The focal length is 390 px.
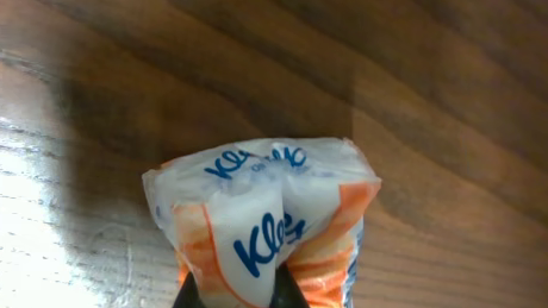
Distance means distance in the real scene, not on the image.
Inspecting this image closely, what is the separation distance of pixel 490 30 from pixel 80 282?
0.421 ft

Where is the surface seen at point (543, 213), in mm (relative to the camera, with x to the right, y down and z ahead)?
(93, 21, 145)

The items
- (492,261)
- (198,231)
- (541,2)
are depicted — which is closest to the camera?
(198,231)

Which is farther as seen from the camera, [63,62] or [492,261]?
[492,261]

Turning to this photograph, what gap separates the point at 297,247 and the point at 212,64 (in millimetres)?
47

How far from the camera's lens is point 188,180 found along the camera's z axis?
8.0 cm

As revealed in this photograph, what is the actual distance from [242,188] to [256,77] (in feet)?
0.099

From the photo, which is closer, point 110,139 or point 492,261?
point 110,139

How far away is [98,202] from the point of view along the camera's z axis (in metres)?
0.089

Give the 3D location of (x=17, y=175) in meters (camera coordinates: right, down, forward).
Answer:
(-0.058, 0.005, 0.081)

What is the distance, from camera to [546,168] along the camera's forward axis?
0.138 metres

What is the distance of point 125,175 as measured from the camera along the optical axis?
0.089 meters

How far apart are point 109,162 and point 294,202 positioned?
0.044 metres

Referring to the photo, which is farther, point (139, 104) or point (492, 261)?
point (492, 261)

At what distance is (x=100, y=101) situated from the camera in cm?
8.2

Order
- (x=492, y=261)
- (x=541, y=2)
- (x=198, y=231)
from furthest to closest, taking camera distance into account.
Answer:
(x=492, y=261), (x=541, y=2), (x=198, y=231)

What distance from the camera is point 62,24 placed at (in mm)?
75

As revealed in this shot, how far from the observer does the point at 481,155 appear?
0.126 m

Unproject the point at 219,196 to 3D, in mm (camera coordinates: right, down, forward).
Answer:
(-11, 8, 75)

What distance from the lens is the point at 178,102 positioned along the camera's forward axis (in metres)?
0.088

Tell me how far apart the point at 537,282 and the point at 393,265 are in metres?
0.068

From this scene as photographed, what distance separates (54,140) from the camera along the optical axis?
81mm
